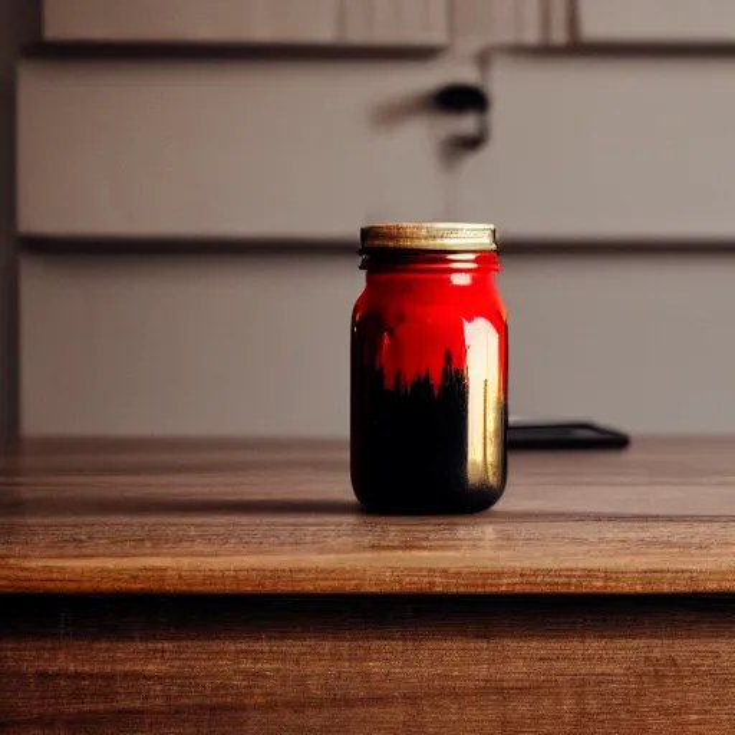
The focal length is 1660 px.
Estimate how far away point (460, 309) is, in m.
0.795
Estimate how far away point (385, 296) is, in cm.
79.7
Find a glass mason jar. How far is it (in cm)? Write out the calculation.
Location: (428, 371)
Edge pixels: (428, 511), (431, 224)
Apparent size = sqrt((431 - 428)^2 + (511 - 224)^2) = 287 px
True size: about 13.8 cm
Depth = focal length * true size / apparent size = 1660 * 13.8 / 287 = 79.8 cm
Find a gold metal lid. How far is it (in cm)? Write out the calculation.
Location: (431, 237)
Edge pixels: (361, 234), (495, 240)
Apparent size = sqrt((495 - 361)^2 + (240 - 234)^2) = 134 px
True size: about 6.4 cm
Depth = focal length * true size / apparent size = 1660 * 6.4 / 134 = 79.3 cm
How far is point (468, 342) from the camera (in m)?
0.796
